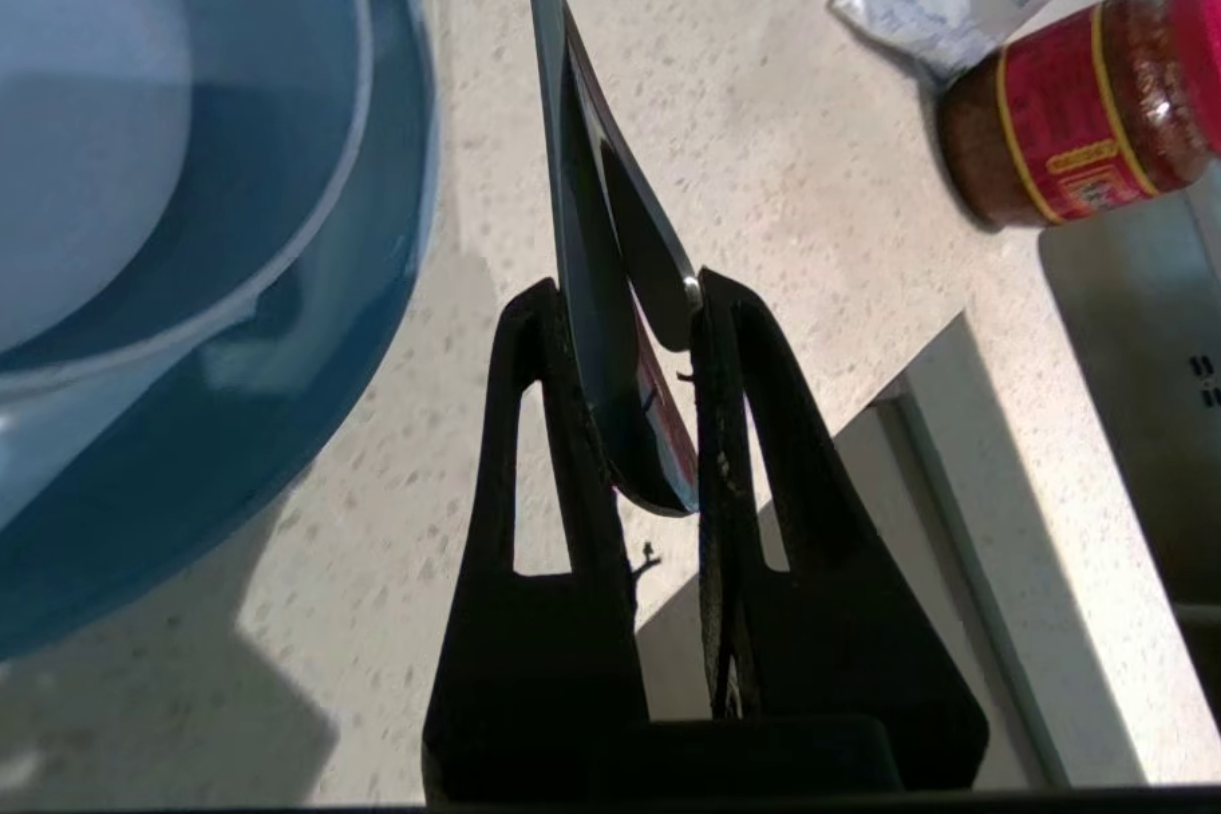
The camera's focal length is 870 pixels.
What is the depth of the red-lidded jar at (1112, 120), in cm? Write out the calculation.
Physical size ≈ 7.7 cm
Endpoints: (1079, 13), (1137, 200)
Size in pixels = sqrt((1137 - 1079)^2 + (200 - 13)^2) = 196 px
Depth = focal length * physical size / size in pixels = 870 * 7.7 / 196 = 34.2 cm
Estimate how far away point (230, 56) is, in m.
0.158
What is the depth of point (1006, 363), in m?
0.375
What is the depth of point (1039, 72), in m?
0.339
